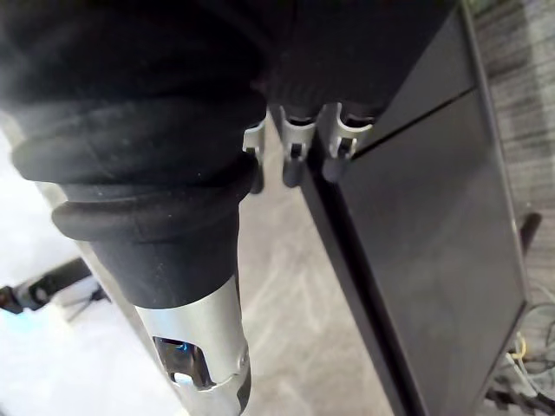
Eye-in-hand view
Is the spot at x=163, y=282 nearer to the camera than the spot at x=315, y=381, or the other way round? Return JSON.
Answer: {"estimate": "spot at x=163, y=282"}
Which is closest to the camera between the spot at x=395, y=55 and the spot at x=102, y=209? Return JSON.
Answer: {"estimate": "spot at x=102, y=209"}
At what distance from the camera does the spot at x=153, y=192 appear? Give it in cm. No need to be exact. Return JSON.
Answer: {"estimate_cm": 5}
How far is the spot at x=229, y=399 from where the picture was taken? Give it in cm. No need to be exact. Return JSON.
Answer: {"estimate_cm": 9}
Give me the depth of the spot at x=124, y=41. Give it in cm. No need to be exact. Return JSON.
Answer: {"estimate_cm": 4}
